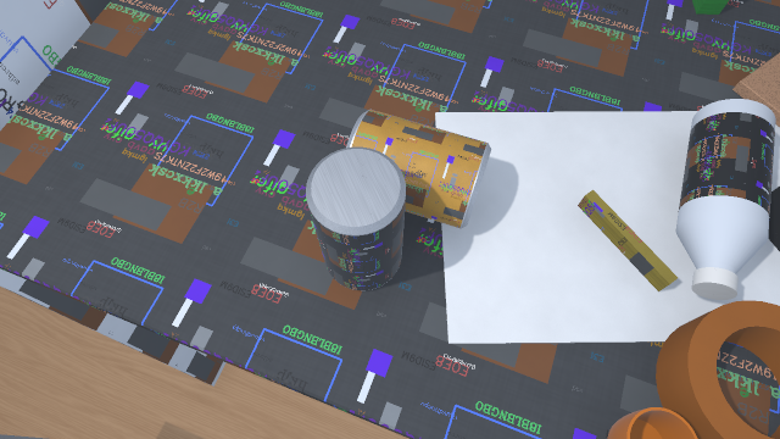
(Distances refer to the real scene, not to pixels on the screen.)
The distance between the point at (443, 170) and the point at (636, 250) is 17.7 cm.
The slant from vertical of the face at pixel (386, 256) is 0 degrees.
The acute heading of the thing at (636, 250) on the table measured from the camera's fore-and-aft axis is 35 degrees.
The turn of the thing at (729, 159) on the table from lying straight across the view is 70 degrees.
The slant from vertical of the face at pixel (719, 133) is 49 degrees.
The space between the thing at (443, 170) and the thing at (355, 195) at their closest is 0.4 cm.
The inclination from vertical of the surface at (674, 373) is 0 degrees.
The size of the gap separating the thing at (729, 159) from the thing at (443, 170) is 16.4 cm.
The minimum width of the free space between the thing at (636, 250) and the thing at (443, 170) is 8.8 cm.
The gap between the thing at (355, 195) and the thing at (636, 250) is 16.4 cm.
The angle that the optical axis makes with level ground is 65 degrees.
